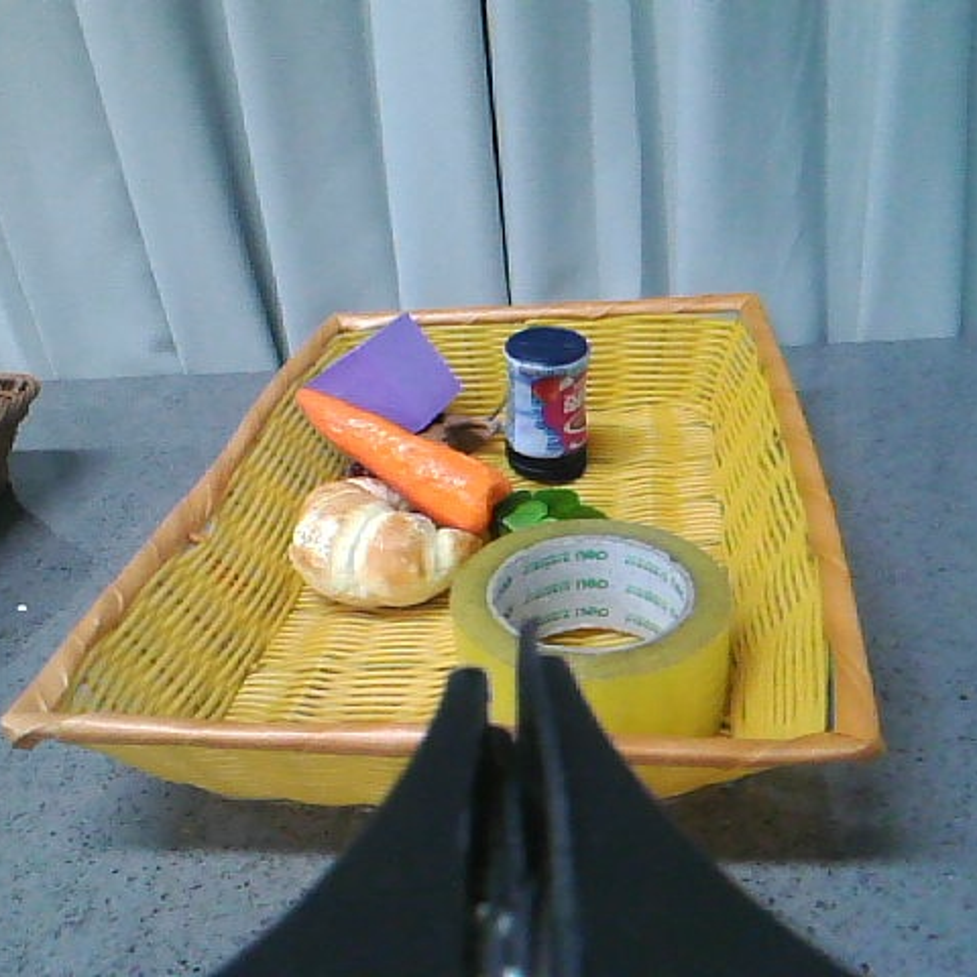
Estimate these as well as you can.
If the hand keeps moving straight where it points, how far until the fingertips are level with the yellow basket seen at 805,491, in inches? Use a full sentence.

Counting only the direction the gripper points, the yellow basket seen at 805,491 is ahead of the jaw tips by 11.5 in.

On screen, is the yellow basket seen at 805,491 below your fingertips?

No.

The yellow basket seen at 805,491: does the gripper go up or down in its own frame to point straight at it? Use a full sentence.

In the tool frame, pointing straight at the yellow basket seen at 805,491 requires the gripper to move down.

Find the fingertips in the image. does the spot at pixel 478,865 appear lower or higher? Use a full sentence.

In the image, the spot at pixel 478,865 appears lower than the fingertips.

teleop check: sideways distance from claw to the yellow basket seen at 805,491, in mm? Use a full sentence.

The side-to-side move that centers the gripper on the yellow basket seen at 805,491 is 125 mm right.

